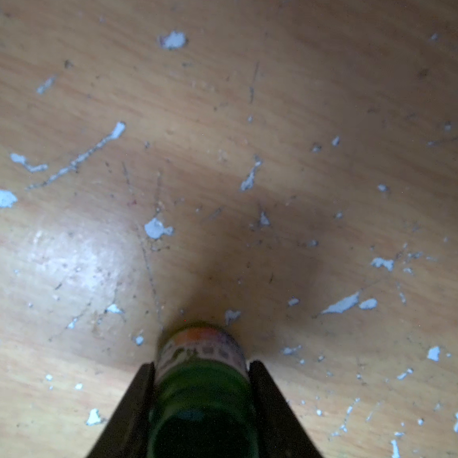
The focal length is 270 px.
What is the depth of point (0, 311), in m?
0.095
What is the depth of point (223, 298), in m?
0.097
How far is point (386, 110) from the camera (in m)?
0.083
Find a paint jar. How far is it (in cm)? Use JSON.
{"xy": [202, 413], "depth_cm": 7.1}
